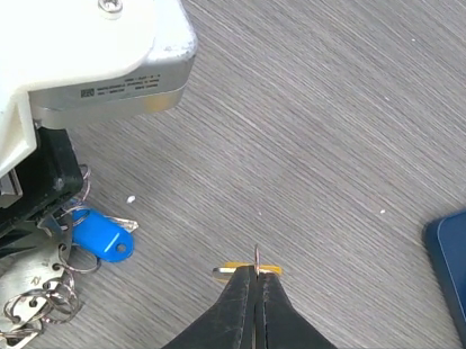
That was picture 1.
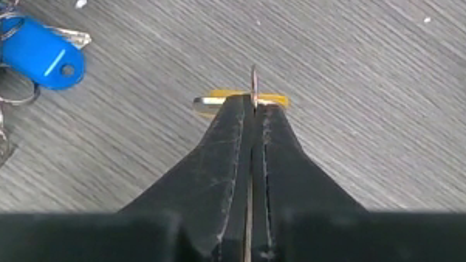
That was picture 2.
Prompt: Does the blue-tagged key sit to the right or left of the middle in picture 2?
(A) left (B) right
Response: A

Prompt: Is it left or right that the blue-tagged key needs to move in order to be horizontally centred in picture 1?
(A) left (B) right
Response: B

